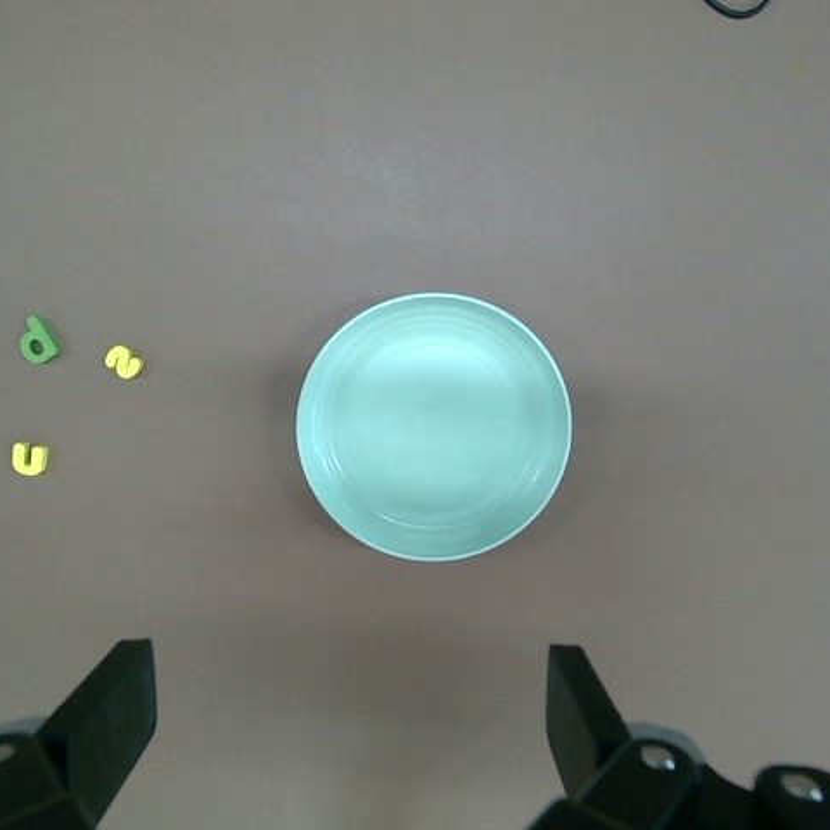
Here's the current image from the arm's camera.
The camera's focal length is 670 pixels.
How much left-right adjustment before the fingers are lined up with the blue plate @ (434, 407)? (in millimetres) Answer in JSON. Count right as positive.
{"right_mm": 38}
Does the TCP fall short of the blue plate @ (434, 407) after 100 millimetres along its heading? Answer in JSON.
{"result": true}
